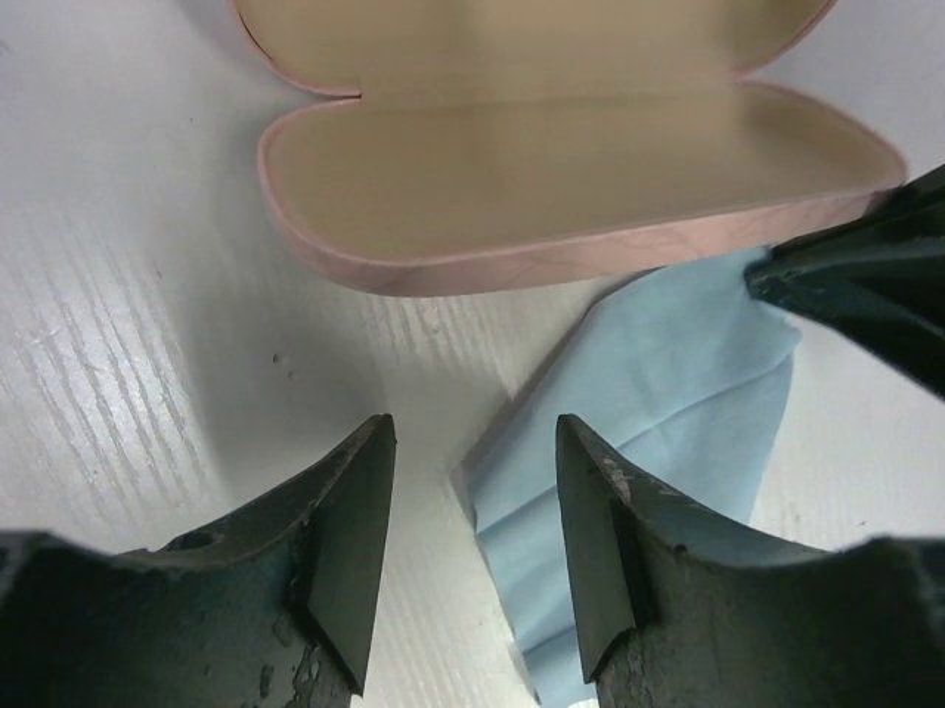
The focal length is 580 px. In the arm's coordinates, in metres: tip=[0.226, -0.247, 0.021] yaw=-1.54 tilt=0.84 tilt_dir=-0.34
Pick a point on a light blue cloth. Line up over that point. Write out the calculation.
Light blue cloth: at (674, 368)
Going straight down, the gripper lands at: (456, 417)
Offset right in the image ≈ 0.074 m
Offset up in the image ≈ 0.010 m
Image right, in the arm's axes = (cos(yaw), sin(yaw)) = (cos(-1.54), sin(-1.54)) = (0.031, -1.000)
Image up, in the arm's axes = (-sin(yaw), cos(yaw)) = (1.000, 0.031)
Move = offset right · image right + offset up · image up = 0.074 · (0.031, -1.000) + 0.010 · (1.000, 0.031) = (0.012, -0.074) m
Target = tip + move = (0.226, -0.247) + (0.012, -0.074) = (0.238, -0.321) m
Distance to move = √(0.012² + (-0.074)²) = 0.075 m
Already lined up (within 0.02 m)? 0.075 ≥ 0.02, so no
